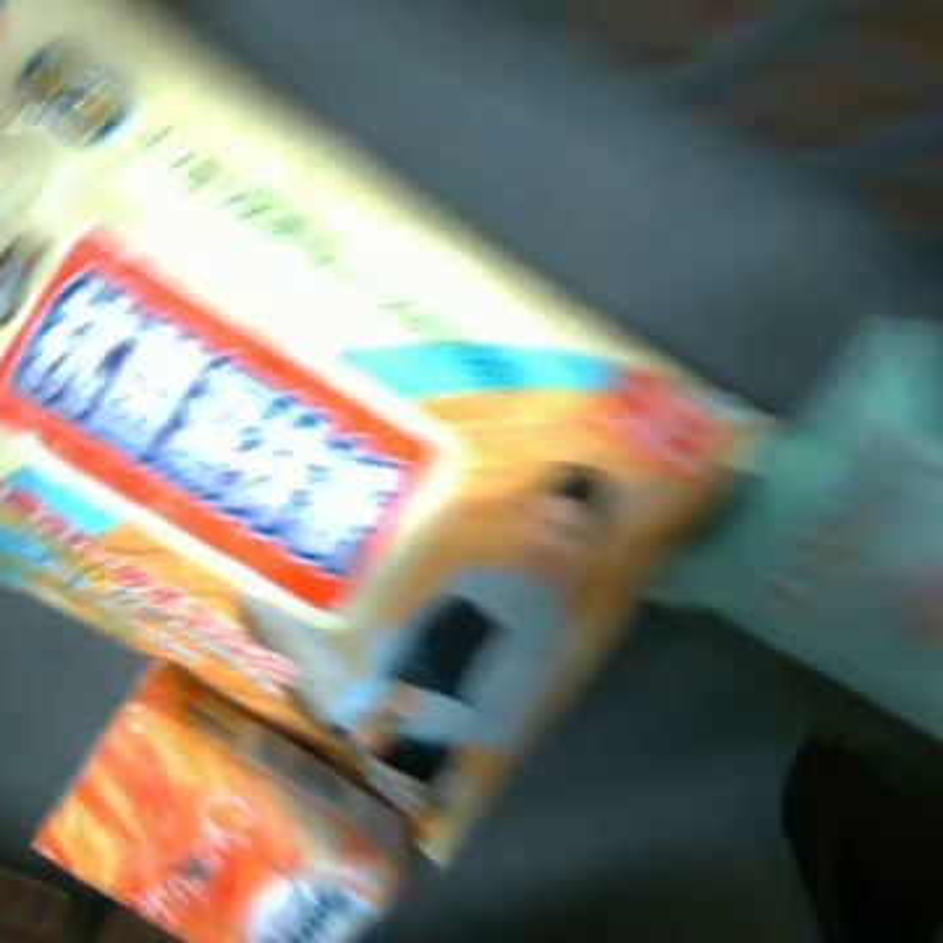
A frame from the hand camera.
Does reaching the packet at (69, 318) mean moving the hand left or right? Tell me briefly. The lateral correction needed for the packet at (69, 318) is to the left.
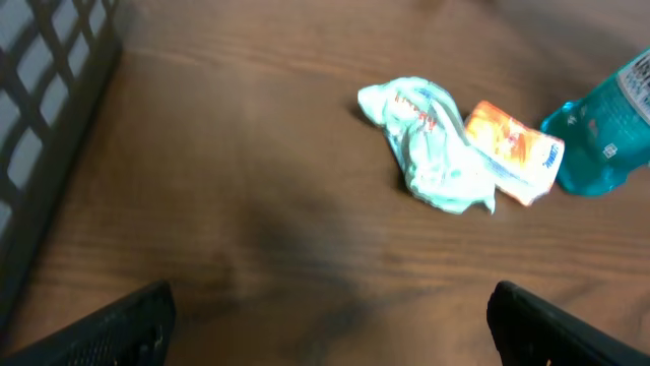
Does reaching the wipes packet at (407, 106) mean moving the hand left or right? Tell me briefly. The lateral correction needed for the wipes packet at (407, 106) is to the right.
